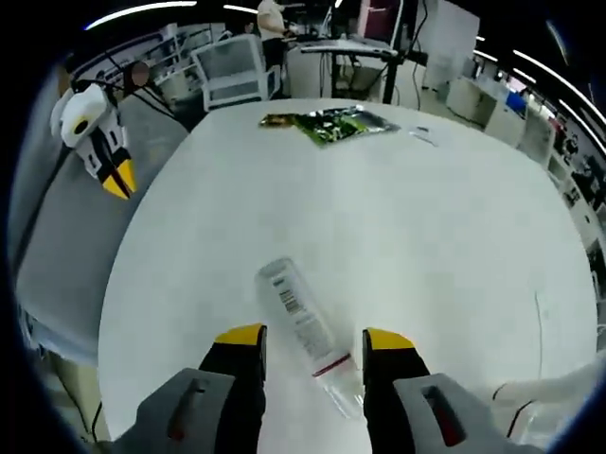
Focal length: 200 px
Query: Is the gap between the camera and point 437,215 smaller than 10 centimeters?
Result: no
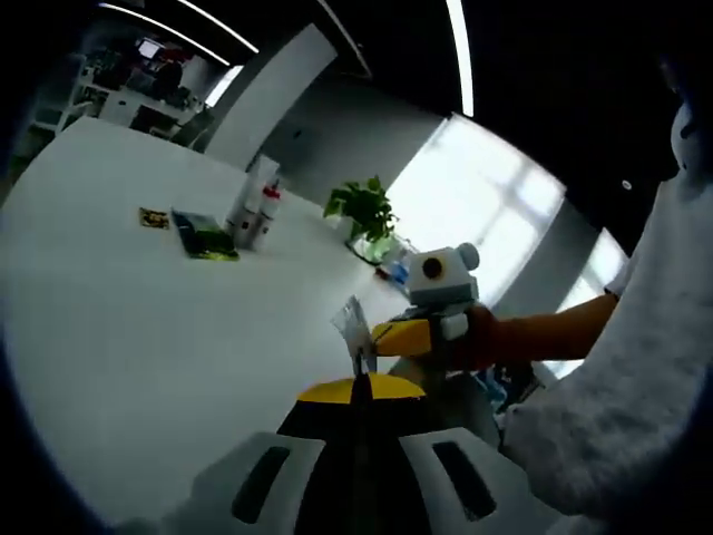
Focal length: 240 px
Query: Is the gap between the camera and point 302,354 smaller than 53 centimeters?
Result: yes
